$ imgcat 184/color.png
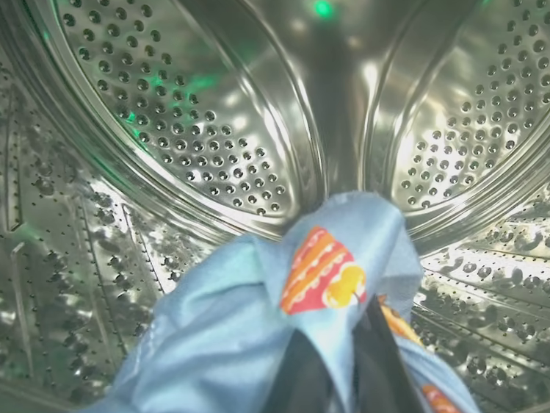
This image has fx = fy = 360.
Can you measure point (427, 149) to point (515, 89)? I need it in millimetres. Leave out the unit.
94

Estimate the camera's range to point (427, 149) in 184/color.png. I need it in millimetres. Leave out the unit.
322

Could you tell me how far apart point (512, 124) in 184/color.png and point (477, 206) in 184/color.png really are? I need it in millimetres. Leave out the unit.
86

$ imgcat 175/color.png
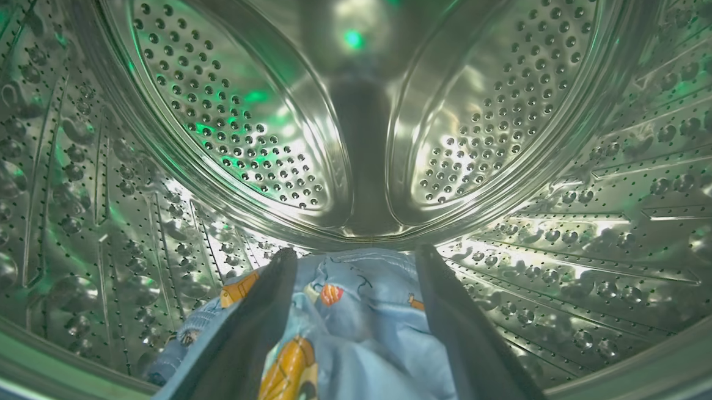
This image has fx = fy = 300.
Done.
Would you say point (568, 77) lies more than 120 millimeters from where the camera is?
yep

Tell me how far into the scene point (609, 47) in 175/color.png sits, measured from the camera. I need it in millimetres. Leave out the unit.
262

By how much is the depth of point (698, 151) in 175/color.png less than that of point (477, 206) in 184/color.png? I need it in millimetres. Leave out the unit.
137

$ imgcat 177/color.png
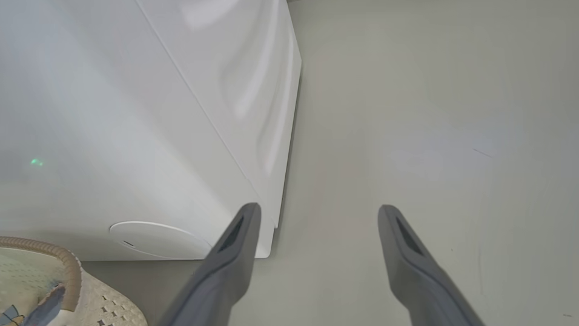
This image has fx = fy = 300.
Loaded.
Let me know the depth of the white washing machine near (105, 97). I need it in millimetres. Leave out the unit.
166

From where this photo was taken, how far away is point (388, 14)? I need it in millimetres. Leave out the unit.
637

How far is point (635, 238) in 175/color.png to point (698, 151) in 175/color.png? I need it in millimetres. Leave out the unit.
77

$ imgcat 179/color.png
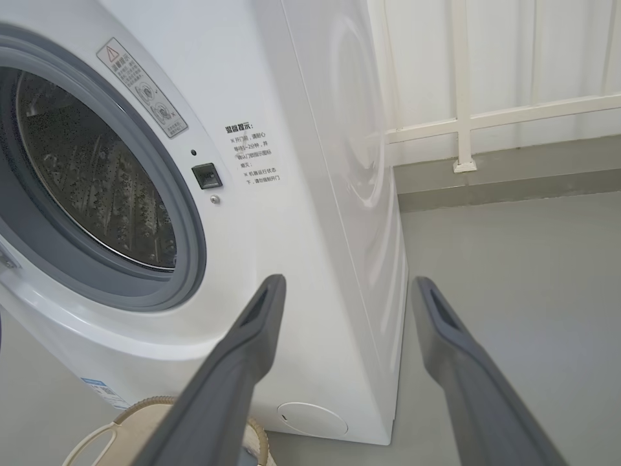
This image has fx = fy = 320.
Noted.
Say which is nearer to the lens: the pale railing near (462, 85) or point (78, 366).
point (78, 366)

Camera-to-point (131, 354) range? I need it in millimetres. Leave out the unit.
492

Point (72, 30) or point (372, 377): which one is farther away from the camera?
point (372, 377)

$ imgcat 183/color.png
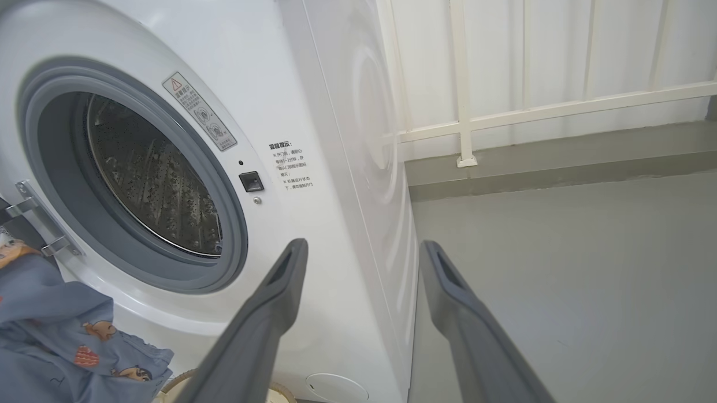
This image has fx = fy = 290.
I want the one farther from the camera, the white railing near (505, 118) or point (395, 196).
white railing near (505, 118)

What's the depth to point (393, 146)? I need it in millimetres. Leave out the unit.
543

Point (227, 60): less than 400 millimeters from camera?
yep

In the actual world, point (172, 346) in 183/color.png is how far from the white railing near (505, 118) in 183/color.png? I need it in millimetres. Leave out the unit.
1065

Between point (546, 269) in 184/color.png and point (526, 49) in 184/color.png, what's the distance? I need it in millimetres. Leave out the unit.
189

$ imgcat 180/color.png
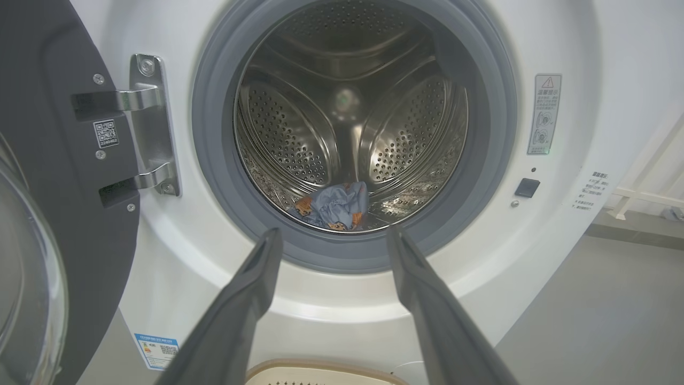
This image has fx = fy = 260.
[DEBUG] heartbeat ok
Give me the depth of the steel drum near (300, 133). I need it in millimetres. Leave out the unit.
612

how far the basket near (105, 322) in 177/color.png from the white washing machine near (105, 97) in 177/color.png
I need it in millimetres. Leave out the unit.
239

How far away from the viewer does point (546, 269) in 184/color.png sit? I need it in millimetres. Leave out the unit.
258

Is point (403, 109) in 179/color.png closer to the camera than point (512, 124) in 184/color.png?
nope

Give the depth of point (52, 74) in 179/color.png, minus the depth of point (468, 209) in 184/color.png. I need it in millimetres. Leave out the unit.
-70

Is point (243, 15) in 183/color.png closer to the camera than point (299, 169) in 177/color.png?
yep

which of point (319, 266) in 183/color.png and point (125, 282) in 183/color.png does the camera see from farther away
point (125, 282) in 183/color.png

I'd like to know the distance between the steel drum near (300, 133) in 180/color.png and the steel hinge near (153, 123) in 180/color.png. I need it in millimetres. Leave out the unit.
379

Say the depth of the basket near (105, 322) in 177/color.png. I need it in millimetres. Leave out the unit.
290

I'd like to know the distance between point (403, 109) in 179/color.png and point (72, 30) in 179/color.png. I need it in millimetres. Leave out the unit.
855

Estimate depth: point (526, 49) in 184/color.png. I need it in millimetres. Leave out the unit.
274

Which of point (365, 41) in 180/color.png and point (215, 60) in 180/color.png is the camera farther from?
point (365, 41) in 180/color.png

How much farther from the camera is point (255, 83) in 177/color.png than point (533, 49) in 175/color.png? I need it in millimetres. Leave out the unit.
66

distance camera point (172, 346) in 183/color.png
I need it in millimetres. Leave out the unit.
506

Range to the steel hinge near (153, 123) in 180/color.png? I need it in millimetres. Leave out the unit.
248

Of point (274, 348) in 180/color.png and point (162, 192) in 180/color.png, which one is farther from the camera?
point (274, 348) in 180/color.png

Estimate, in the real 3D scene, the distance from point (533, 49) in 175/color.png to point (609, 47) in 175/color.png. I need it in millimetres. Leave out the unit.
66

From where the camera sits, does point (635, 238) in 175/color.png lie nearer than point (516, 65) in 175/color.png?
yep

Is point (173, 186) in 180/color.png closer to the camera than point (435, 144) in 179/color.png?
yep

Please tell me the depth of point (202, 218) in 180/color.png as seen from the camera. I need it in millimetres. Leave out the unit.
309

